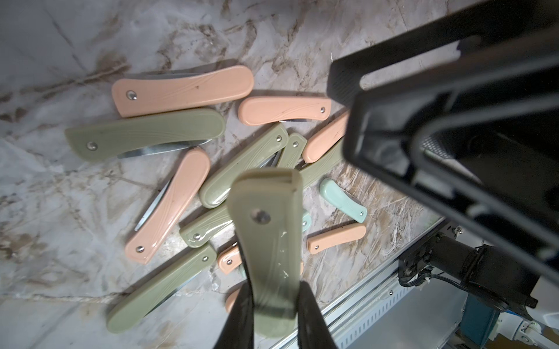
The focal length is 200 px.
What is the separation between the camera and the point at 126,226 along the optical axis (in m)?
0.15

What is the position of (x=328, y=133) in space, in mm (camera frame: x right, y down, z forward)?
(56, -48, 209)

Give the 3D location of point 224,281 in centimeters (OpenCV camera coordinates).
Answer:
(-5.5, 10.0, 20.8)

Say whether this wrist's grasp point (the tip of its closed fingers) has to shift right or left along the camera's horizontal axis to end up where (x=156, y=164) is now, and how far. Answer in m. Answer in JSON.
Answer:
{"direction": "left", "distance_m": 0.093}

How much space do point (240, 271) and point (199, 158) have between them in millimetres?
120

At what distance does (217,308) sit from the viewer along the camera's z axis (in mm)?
212

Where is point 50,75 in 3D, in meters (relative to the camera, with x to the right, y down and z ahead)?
(-0.134, -0.060, 0.117)

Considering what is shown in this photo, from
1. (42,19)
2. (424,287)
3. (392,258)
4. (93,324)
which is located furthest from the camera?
(424,287)

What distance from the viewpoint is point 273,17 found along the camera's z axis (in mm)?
166

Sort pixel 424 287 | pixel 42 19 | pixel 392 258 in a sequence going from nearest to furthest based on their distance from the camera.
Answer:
pixel 42 19, pixel 392 258, pixel 424 287

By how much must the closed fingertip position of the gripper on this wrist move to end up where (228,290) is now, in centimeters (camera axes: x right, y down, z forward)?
(-5.1, 6.0, 11.7)

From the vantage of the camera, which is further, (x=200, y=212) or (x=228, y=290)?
(x=228, y=290)

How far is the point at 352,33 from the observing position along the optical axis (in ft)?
0.67

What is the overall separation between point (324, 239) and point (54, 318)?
0.25 metres

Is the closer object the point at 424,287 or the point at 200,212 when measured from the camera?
the point at 200,212

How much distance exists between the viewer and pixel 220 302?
21.2 cm

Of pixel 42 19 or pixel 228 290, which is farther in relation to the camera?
pixel 228 290

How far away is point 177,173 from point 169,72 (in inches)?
2.74

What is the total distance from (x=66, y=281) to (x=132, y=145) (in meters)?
0.11

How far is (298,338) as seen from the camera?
0.07m

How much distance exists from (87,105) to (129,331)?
0.18 meters

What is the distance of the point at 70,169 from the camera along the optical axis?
0.13 metres

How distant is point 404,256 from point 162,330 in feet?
1.29

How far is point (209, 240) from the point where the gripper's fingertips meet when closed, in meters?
0.11

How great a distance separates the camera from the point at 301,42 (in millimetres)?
182

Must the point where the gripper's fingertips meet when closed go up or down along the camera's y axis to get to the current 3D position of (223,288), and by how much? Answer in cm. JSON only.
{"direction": "down", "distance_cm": 5.6}

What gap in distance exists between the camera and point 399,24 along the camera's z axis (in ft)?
0.76
